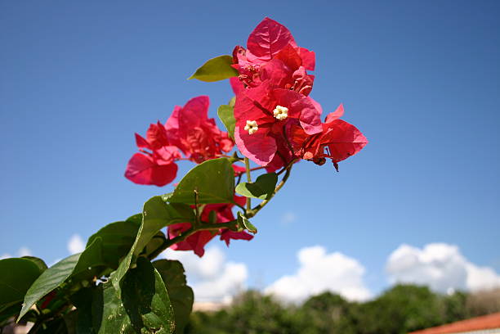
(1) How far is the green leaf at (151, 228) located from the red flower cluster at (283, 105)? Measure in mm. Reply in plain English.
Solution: Straight-line distance, the green leaf at (151, 228) to the red flower cluster at (283, 105): 109 millimeters.
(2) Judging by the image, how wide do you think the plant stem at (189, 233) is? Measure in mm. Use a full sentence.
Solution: Width-wise, the plant stem at (189, 233) comes in at 4 millimeters.
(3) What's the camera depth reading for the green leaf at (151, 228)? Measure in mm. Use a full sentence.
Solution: In this image, the depth of the green leaf at (151, 228) is roughly 404 millimeters.
